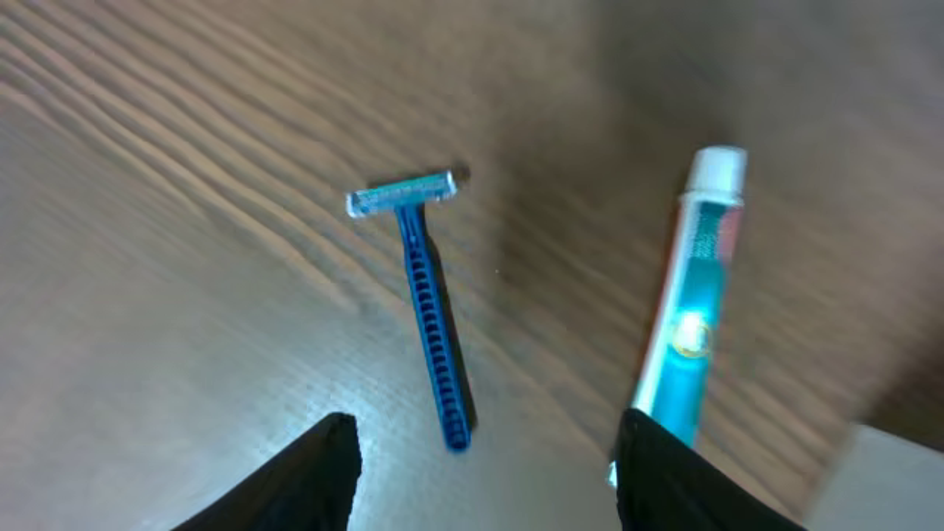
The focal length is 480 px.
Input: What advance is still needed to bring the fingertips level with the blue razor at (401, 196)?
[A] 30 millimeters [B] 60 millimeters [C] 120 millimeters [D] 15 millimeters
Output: C
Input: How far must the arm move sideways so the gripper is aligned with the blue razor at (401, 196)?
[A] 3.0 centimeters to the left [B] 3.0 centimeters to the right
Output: A
